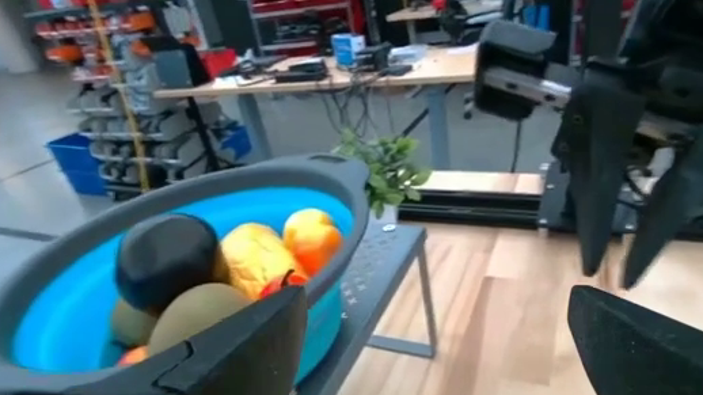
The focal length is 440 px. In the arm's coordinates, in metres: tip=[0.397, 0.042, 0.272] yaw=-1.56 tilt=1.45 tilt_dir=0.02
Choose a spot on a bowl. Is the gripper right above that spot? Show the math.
Bowl: pixel (60, 325)
Where the gripper would land: below the image
Gap right in the image ≈ -0.204 m
Gap up in the image ≈ 0.100 m
Image right, in the arm's axes = (cos(yaw), sin(yaw)) = (cos(-1.56), sin(-1.56)) = (0.011, -1.000)
Image up, in the arm's axes = (-sin(yaw), cos(yaw)) = (1.000, 0.011)
Move = gap right · image right + gap up · image up = -0.204 · (0.011, -1.000) + 0.100 · (1.000, 0.011) = (0.098, 0.205) m
Target = tip + move = (0.397, 0.042) + (0.098, 0.205) = (0.495, 0.247) m
Distance to move = √(0.098² + 0.205²) = 0.227 m
Lined up (within 0.02 m)? 0.227 ≥ 0.02, so no
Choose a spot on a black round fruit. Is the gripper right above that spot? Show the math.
Black round fruit: pixel (167, 255)
Where the gripper would land: below the image
Gap right in the image ≈ -0.134 m
Gap up in the image ≈ 0.105 m
Image right, in the arm's axes = (cos(yaw), sin(yaw)) = (cos(-1.56), sin(-1.56)) = (0.011, -1.000)
Image up, in the arm's axes = (-sin(yaw), cos(yaw)) = (1.000, 0.011)
Move = gap right · image right + gap up · image up = -0.134 · (0.011, -1.000) + 0.105 · (1.000, 0.011) = (0.104, 0.135) m
Target = tip + move = (0.397, 0.042) + (0.104, 0.135) = (0.501, 0.177) m
Distance to move = √(0.104² + 0.135²) = 0.170 m
Lined up (within 0.02 m)? 0.170 ≥ 0.02, so no
